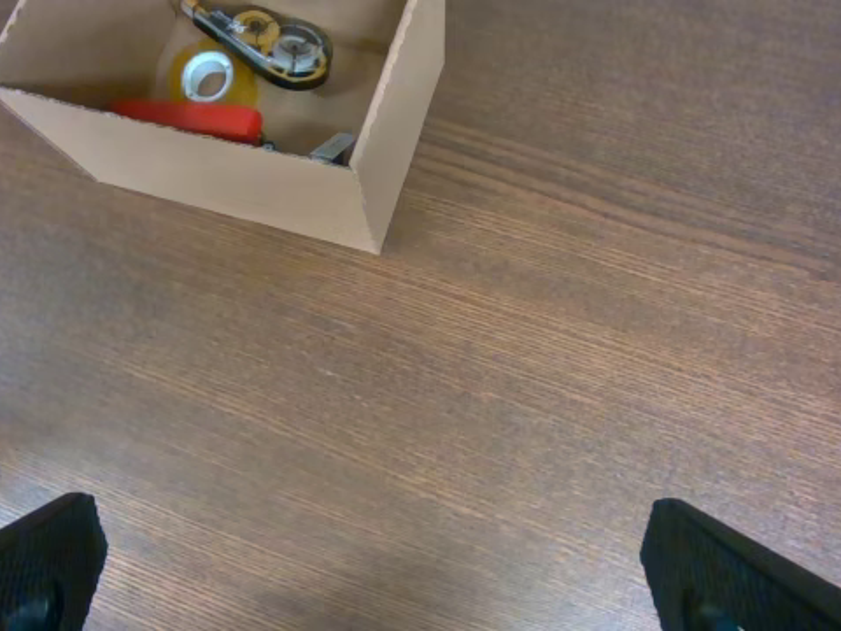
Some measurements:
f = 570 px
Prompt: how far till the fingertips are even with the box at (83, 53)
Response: 11.0 inches

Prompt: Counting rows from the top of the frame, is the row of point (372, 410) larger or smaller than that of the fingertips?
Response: Smaller

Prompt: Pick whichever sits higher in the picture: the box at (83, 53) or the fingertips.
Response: The box at (83, 53)

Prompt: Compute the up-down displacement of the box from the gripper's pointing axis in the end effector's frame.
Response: Up by 2.9 inches

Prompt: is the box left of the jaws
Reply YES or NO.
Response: YES

